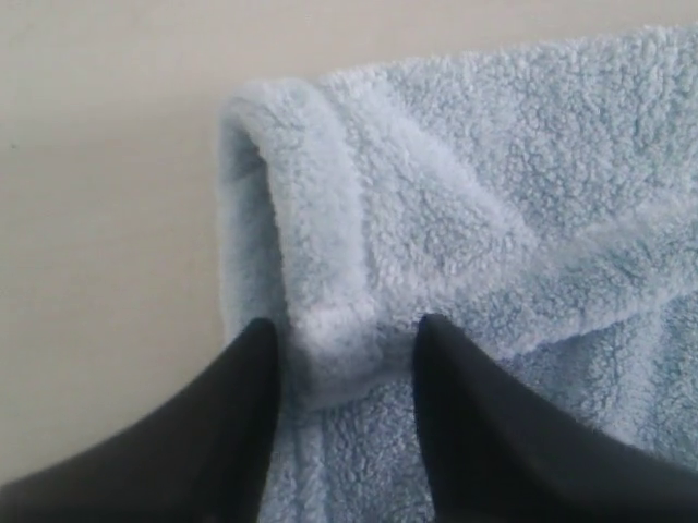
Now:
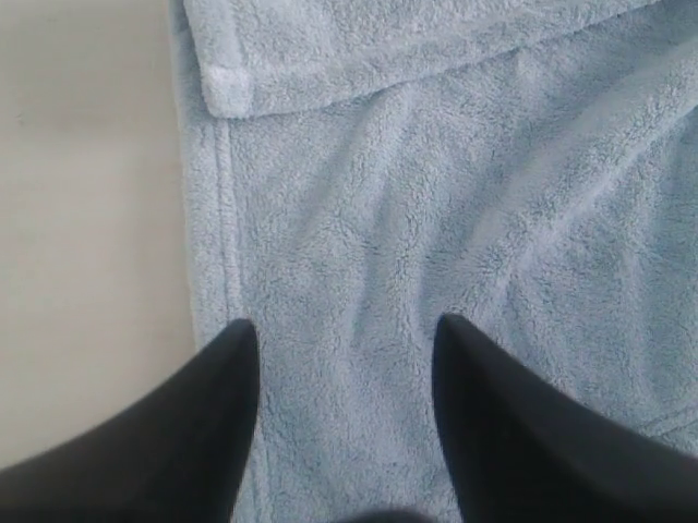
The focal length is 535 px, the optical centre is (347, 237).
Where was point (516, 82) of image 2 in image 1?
out of view
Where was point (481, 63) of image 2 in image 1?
out of view
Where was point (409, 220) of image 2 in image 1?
out of view
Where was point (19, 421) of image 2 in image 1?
out of view
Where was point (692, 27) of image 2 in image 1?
out of view
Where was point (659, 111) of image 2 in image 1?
out of view
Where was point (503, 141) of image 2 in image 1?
out of view
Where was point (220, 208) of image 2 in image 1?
out of view
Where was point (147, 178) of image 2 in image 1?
hidden
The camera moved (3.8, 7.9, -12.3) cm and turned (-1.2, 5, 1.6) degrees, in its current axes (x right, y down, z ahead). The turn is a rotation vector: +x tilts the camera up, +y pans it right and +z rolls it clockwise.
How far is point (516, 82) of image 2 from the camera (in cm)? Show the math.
In image 1: out of view, so can't triangulate
Estimated depth ≈ 29.1 cm
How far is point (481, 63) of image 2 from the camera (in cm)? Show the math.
In image 1: out of view, so can't triangulate
Estimated depth ≈ 29.1 cm
